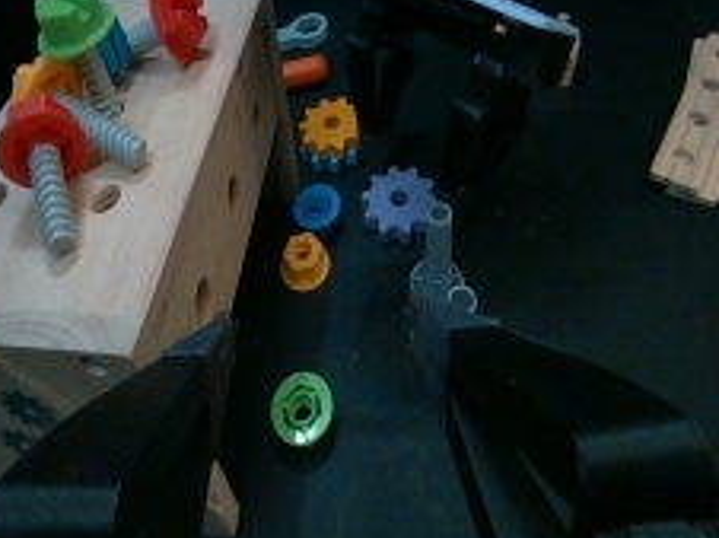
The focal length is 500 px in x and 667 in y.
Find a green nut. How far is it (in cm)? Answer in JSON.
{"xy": [300, 405], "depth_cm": 27.6}
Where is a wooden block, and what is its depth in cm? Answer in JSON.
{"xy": [4, 339], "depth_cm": 17.2}
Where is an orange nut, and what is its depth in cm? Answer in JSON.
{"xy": [303, 262], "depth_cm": 33.6}
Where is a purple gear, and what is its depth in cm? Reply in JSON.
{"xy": [399, 205], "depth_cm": 36.5}
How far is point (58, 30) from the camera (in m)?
0.205
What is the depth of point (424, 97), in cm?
42.8
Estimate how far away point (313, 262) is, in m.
0.334
